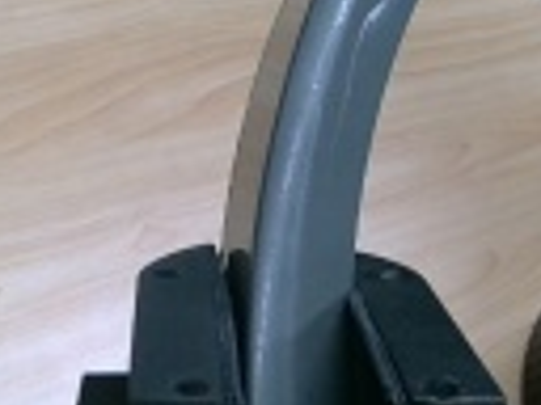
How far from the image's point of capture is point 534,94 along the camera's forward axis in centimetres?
55.9

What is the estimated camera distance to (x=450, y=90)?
0.53 meters

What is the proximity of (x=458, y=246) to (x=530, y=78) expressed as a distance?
14.4cm

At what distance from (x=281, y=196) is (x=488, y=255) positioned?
15.84 inches

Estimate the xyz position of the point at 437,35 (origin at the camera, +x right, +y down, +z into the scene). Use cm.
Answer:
(9.4, -9.5, 54.6)

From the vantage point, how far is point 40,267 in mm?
366

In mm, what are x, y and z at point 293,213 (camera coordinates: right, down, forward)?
(2, 1, 92)

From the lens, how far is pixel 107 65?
43.3cm

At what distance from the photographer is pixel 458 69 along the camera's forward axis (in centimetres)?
54.0

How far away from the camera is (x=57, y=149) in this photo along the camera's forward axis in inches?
15.64

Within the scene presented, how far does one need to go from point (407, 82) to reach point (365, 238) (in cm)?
11.1

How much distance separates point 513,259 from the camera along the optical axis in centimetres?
48.5

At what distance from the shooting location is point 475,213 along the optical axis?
0.49 meters

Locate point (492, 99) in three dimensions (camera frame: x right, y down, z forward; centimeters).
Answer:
(12.5, -5.8, 54.0)

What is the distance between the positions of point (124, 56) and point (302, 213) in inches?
14.26

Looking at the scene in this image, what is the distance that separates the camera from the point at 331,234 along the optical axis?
9.3 cm

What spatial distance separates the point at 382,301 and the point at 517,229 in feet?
1.38
